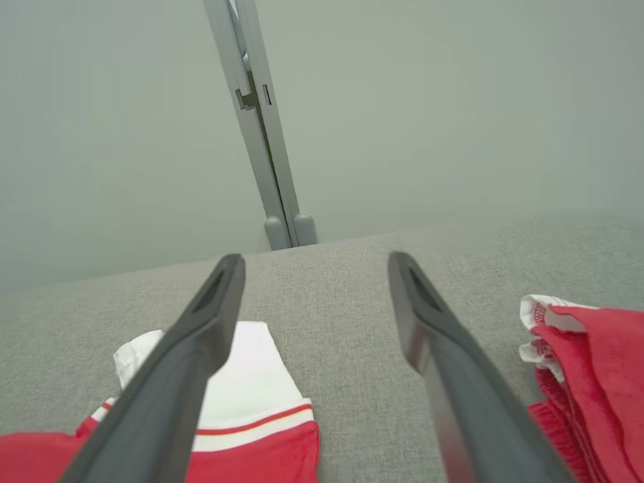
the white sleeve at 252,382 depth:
10.3 in
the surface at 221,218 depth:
30.7 in
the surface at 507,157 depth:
27.6 in
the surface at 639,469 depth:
6.0 in
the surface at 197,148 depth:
27.3 in
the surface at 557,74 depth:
24.3 in
